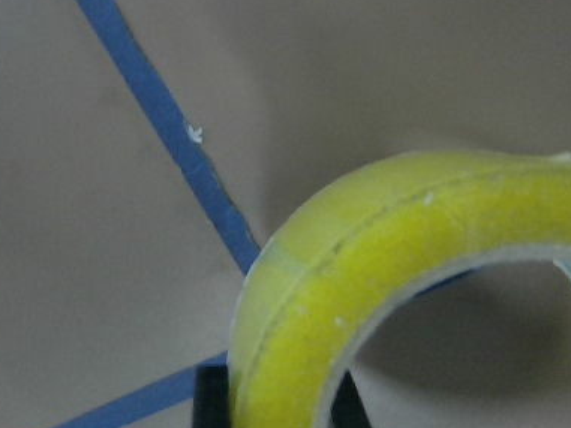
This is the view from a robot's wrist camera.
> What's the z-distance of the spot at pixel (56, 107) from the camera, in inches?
8.0 in
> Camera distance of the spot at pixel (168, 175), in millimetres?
206 mm
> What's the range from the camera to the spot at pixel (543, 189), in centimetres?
12.9 cm
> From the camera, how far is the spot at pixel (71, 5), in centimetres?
19.2 cm
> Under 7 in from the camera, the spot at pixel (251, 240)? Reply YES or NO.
NO
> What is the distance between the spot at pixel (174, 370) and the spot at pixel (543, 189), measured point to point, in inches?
5.6 in
